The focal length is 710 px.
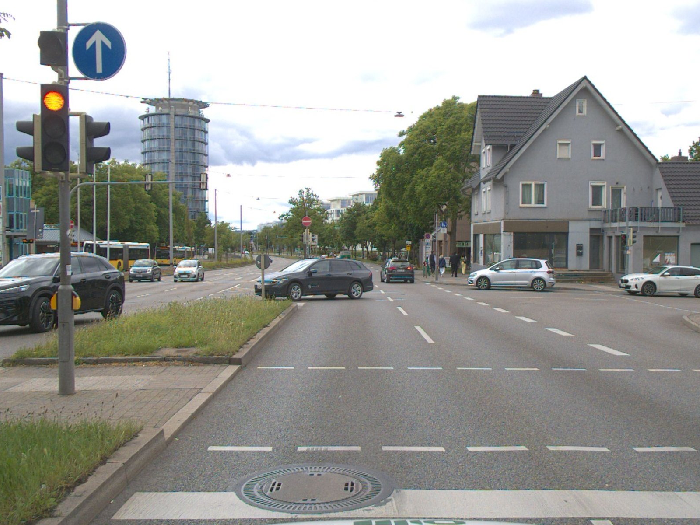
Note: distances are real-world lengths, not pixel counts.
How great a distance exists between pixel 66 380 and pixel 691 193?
132 ft

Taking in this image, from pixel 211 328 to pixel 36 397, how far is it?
384cm

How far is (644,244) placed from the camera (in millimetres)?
43618

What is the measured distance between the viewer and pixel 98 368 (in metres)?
9.60

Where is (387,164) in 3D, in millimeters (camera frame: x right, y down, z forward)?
(3348, -8285, 62532)

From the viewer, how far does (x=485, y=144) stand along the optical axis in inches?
1817

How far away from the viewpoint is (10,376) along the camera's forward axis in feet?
29.5

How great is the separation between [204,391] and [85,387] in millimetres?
1452

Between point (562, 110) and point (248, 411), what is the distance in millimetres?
40062

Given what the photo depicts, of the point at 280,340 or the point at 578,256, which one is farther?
the point at 578,256

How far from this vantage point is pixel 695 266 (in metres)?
34.1

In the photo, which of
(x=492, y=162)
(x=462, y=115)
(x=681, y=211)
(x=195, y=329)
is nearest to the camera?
(x=195, y=329)

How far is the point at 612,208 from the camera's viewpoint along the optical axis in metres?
43.8

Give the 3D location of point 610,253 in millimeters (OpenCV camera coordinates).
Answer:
(16159, -504, 43406)

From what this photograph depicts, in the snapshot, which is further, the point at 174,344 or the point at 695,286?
the point at 695,286

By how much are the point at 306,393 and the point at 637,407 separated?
361cm

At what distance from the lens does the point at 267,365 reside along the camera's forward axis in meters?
10.1

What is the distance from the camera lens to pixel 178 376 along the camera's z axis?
8.78 m

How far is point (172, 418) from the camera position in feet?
21.6

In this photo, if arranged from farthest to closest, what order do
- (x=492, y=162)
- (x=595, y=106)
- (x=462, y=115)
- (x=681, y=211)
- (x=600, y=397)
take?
(x=462, y=115)
(x=492, y=162)
(x=595, y=106)
(x=681, y=211)
(x=600, y=397)

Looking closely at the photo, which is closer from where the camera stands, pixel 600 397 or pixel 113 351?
pixel 600 397

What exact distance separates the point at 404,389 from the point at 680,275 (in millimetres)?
29500

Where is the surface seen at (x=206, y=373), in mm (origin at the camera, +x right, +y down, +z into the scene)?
(-1832, 1356, 9110)
